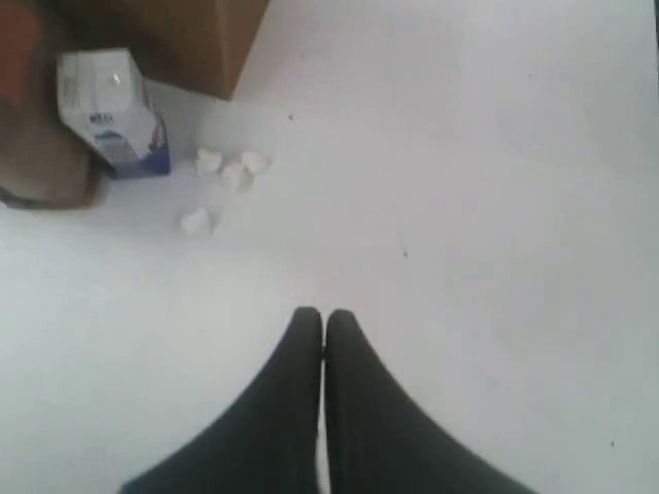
Guess how far point 341,174 is from the lens.
(1) 406 mm
(2) 282 mm
(3) 584 mm

1

How far away from the viewer does point 371,64 sit?
(1) 249 mm
(2) 441 mm

2

camera to point 506,159 distance pls
(1) 1483 mm
(2) 632 mm
(3) 413 mm
(4) 968 mm

3

Please tell me whether point 356,245 or point 56,122 is farther from the camera.
(1) point 56,122
(2) point 356,245

2

